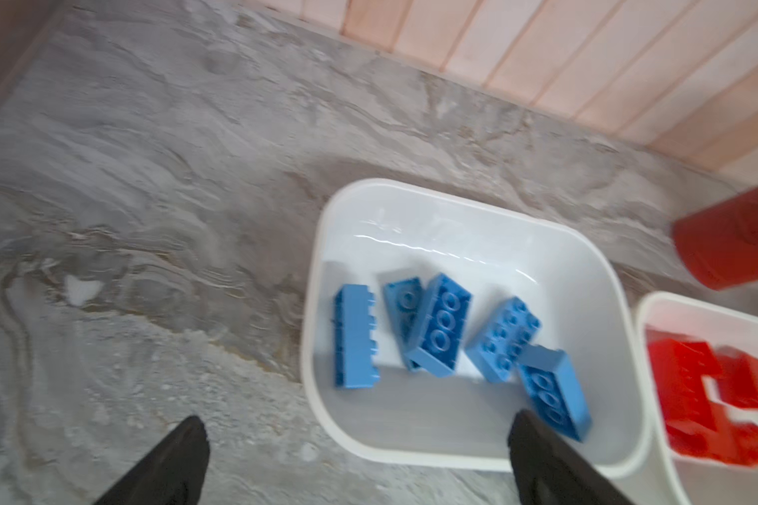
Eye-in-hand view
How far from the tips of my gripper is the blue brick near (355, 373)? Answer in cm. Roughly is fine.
12 centimetres
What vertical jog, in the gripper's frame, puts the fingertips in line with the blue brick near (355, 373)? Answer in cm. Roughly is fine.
8 centimetres down
